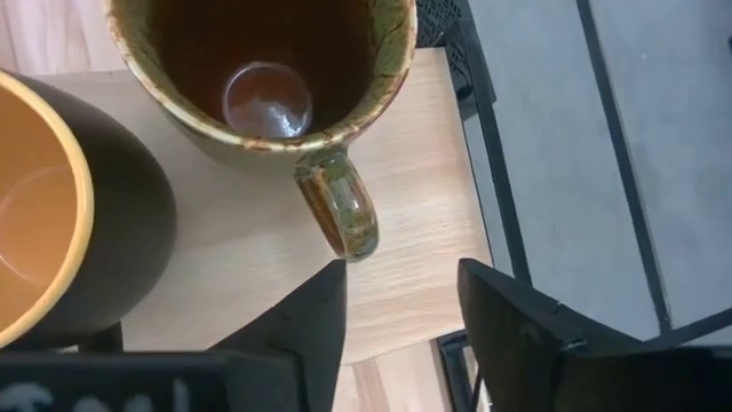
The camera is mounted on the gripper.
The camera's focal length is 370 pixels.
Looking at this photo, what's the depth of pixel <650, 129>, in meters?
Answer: around 1.695 meters
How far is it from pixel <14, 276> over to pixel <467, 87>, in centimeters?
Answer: around 27.9 centimeters
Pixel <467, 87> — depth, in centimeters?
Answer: around 25.1 centimeters
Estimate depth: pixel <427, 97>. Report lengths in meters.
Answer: around 0.262 meters
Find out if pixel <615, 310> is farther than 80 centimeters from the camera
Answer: yes
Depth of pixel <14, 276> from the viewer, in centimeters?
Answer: around 18.4 centimeters
